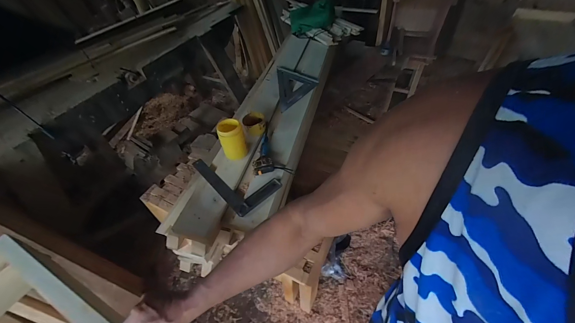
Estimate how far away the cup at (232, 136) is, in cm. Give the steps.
Endpoints: (226, 118), (238, 160)
Physical span ≈ 17.1 cm
Span in the image = √((238 - 226)² + (160 - 118)²) = 44 px
Focal length ≈ 250 px
Distance = focal length · physical span / span in the image = 250 · 17.1 / 44 = 97.2 cm
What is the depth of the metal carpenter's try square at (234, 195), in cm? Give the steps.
Endpoints: (198, 159), (248, 213)
Physical span ≈ 27.7 cm
Span in the image = √((248 - 198)² + (213 - 159)²) = 74 px
Distance = focal length · physical span / span in the image = 250 · 27.7 / 74 = 93.6 cm
